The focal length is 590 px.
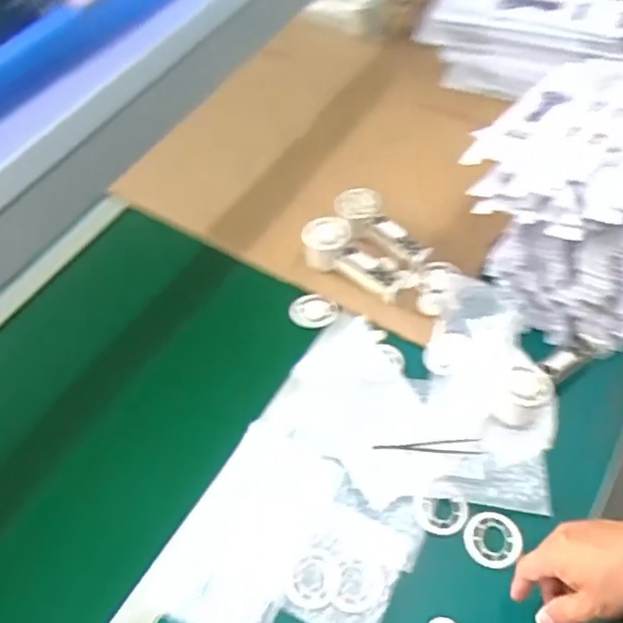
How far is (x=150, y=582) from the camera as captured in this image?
2.085ft

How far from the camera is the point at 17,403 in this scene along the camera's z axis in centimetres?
86.7

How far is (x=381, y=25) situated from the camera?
1.158m

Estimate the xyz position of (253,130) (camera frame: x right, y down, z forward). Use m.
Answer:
(-0.097, -0.303, 0.988)

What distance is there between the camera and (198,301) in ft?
2.870

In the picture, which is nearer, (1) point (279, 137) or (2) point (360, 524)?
(2) point (360, 524)

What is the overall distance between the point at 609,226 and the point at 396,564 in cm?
43.5

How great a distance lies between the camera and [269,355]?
92.9 centimetres

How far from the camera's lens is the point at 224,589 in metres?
0.626

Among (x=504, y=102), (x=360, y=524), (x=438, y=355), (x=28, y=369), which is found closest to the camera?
(x=360, y=524)

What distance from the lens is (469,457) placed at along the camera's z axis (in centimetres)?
68.2

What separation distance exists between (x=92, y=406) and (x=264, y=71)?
1.926ft

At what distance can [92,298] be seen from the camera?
0.869m

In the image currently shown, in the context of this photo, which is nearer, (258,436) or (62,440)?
(258,436)

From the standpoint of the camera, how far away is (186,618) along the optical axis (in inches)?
24.23

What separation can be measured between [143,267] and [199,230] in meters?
0.205

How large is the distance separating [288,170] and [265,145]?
0.215ft

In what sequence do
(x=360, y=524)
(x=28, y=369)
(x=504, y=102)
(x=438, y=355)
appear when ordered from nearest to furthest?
1. (x=360, y=524)
2. (x=438, y=355)
3. (x=28, y=369)
4. (x=504, y=102)

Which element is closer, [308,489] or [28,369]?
[308,489]

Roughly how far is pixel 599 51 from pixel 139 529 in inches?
38.93

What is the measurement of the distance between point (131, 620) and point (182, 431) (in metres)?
0.353

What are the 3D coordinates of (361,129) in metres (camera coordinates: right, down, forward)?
(0.089, -0.327, 1.059)

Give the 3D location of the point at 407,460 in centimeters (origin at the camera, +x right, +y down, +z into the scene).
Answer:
(11.1, 17.2, 68.2)
